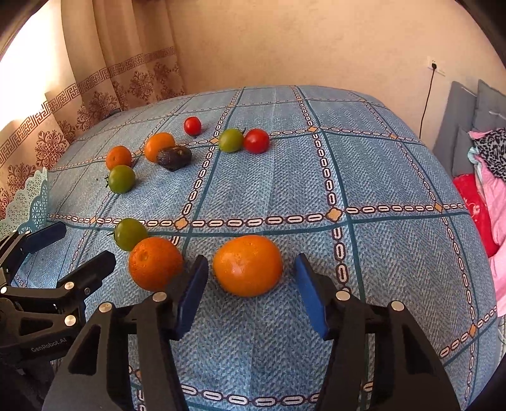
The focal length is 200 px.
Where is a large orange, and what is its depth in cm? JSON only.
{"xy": [248, 266], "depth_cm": 9.9}
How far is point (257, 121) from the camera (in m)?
0.26
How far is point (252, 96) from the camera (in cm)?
34.7
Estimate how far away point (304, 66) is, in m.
0.77
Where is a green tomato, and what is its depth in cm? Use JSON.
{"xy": [130, 233], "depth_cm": 13.0}
